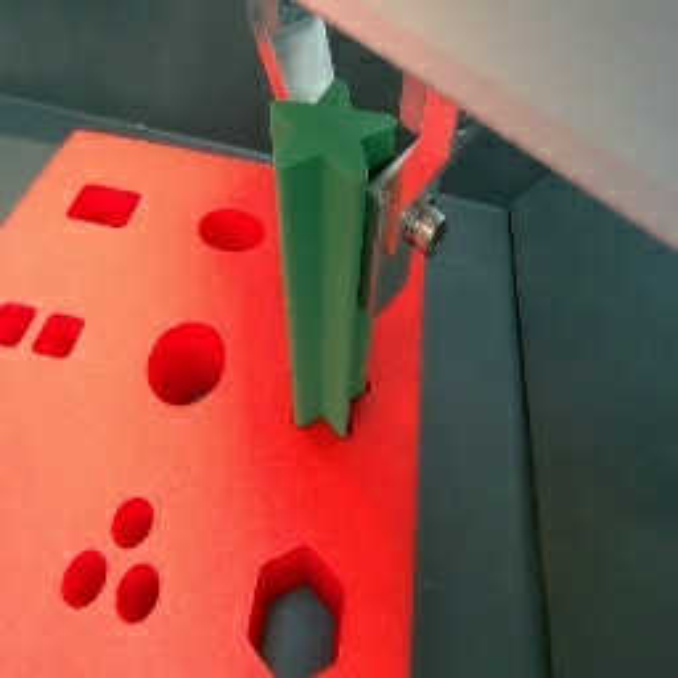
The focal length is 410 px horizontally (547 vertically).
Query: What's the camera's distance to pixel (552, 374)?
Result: Approx. 9.3 inches
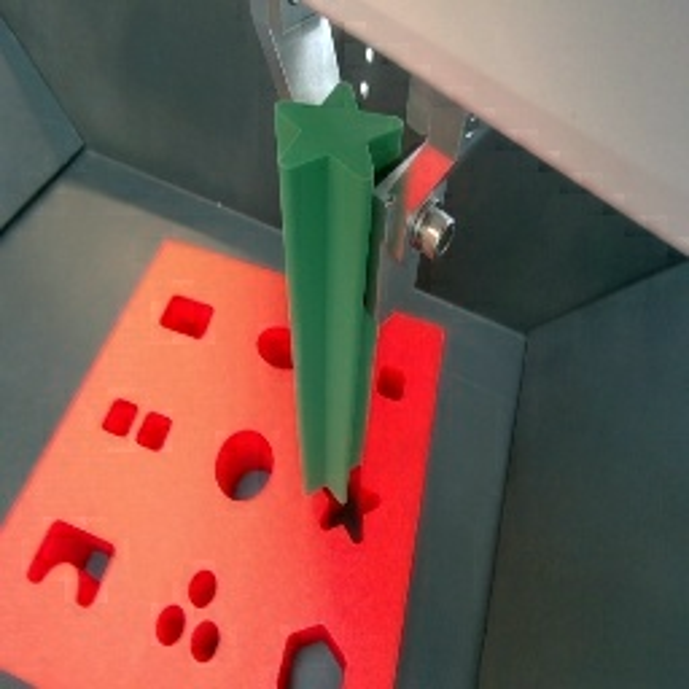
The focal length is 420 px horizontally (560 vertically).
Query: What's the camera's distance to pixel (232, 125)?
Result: Approx. 15.1 inches
